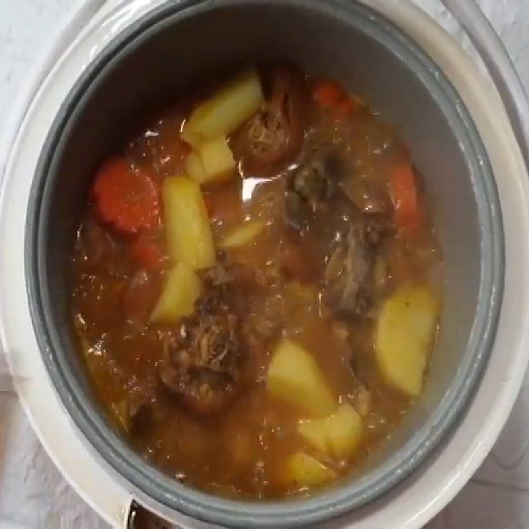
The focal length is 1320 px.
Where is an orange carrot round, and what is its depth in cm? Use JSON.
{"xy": [126, 197], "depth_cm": 57.4}
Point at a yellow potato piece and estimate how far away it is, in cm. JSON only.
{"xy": [406, 336], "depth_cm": 55.9}
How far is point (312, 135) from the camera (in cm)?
57.9
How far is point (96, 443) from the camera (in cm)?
50.2
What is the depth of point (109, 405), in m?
0.550
